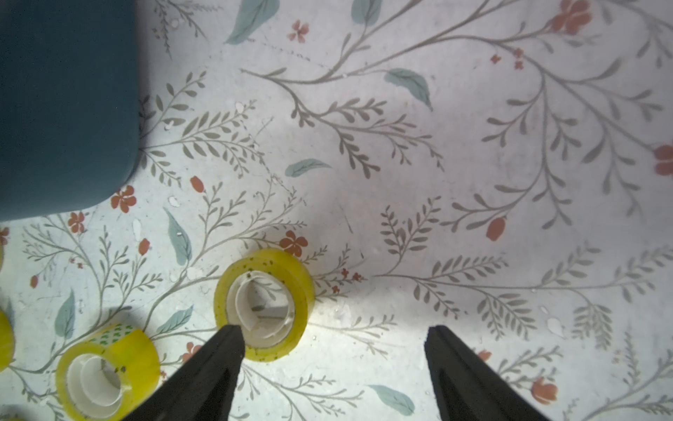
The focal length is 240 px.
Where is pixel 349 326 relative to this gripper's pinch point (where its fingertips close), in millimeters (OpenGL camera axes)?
(8, -10, -32)

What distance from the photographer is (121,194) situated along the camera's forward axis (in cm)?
13.9

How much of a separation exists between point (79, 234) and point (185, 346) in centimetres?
9.2

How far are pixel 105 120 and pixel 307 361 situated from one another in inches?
6.00

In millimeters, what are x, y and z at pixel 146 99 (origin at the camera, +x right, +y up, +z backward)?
(-105, 56, -133)

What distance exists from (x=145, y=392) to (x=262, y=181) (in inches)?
5.28

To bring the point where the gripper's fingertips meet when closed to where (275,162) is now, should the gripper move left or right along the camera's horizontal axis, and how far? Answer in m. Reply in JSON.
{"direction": "left", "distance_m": 0.032}

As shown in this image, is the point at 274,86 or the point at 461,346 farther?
the point at 274,86

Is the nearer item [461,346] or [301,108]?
[461,346]

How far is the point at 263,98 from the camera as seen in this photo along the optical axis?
125 millimetres

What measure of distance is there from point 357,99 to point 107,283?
0.180 meters

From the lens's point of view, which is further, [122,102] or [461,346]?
[122,102]

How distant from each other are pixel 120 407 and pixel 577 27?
0.291m

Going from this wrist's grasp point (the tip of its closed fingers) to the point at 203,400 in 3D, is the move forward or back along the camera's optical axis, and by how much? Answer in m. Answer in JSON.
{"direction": "back", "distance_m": 0.023}

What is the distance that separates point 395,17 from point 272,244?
124mm

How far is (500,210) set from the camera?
0.377 feet

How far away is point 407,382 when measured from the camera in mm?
126

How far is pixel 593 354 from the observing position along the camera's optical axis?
4.49 inches

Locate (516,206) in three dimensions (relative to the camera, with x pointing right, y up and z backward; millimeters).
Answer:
(89, 0, -114)

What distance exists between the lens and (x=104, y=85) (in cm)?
11.0

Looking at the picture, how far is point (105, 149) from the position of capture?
0.113m

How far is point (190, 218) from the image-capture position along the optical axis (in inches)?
5.30

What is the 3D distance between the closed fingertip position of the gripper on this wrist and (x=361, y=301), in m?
0.034

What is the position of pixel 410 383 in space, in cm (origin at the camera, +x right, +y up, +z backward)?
(4.2, -8.8, -12.6)

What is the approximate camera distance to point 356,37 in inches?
4.62
